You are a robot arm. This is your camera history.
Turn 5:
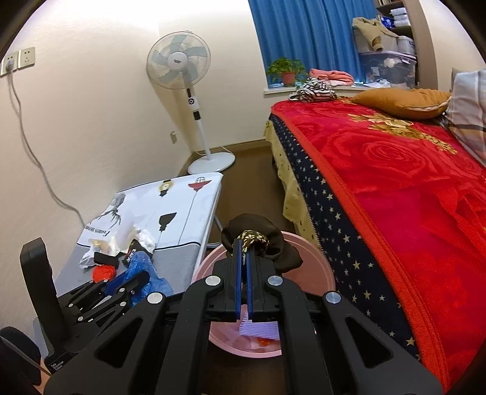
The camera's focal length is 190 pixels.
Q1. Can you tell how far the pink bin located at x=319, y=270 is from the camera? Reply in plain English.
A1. Its depth is about 0.300 m.

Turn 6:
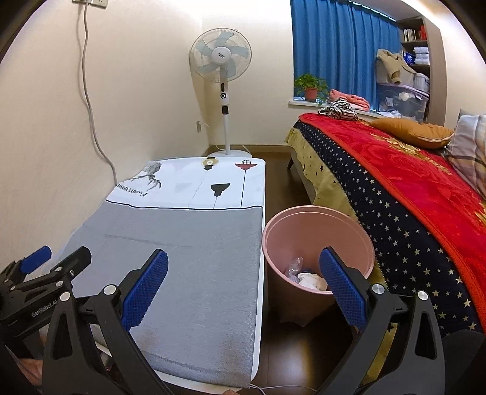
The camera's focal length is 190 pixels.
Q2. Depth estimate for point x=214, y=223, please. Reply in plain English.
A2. Estimated at 0.399 m.

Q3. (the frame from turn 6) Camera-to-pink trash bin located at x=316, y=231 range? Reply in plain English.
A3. Its depth is about 0.460 m.

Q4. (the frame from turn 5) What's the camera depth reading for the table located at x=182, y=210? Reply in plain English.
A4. The table located at x=182, y=210 sits about 0.484 m away.

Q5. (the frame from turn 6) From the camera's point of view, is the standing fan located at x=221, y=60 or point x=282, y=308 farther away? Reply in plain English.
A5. The standing fan located at x=221, y=60.

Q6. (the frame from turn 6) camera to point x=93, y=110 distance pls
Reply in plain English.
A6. Close to 0.357 m.

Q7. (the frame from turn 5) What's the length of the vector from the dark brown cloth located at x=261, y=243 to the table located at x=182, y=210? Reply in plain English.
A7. It comes to 0.404 m.

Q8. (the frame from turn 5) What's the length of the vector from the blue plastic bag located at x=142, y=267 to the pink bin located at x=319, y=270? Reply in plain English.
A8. Roughly 0.284 m.

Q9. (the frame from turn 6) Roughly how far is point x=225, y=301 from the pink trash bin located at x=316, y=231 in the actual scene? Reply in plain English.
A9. My estimate is 0.313 m.

